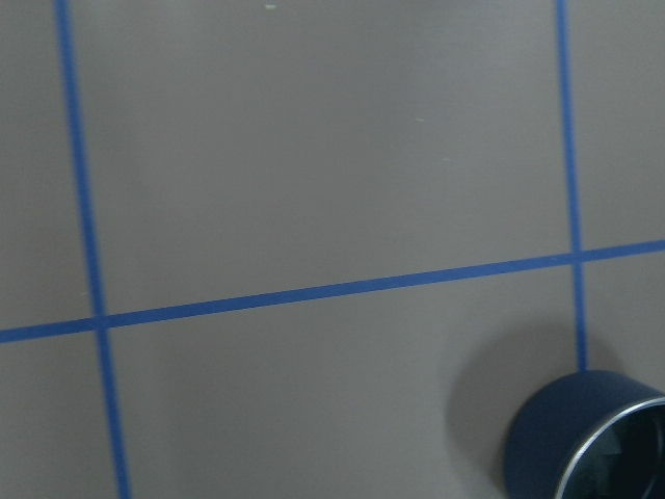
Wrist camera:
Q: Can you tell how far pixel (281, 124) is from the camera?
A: 38.7 cm
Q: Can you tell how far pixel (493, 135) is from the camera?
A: 41.0 cm
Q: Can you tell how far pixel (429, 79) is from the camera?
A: 39.9 cm
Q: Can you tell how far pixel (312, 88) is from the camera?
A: 38.8 cm
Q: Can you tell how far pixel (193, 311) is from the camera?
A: 38.9 cm
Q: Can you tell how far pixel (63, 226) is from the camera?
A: 37.2 cm
